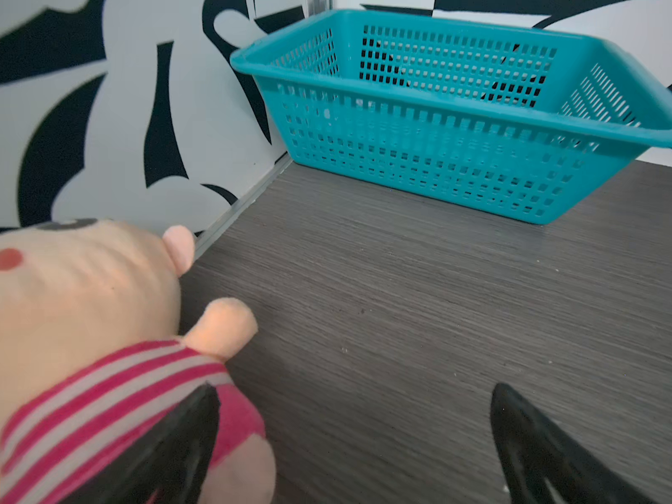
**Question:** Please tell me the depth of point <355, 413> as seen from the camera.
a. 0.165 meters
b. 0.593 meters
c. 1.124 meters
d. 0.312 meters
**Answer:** a.

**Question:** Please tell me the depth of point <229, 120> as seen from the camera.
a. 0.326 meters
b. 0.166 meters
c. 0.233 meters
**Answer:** a.

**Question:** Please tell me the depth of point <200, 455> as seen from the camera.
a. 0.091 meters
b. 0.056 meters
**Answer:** a.

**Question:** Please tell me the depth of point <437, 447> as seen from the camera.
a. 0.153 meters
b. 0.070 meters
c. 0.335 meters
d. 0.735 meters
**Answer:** a.

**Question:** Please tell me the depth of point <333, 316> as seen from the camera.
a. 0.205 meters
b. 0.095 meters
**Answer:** a.

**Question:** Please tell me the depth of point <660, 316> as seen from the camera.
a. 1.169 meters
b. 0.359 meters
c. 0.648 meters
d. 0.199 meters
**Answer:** d.

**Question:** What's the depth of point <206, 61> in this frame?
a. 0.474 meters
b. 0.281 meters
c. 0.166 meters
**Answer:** b.

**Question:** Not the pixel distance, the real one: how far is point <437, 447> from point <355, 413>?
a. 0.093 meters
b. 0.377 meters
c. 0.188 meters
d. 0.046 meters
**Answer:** d.

